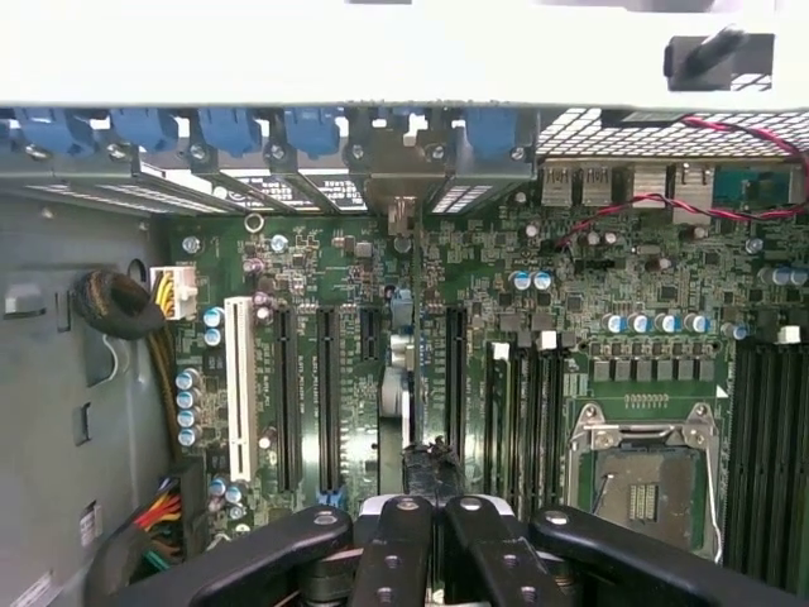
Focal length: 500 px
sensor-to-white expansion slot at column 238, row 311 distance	8.8 inches.
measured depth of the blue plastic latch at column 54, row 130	4.4 inches.
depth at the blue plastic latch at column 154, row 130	4.5 inches.
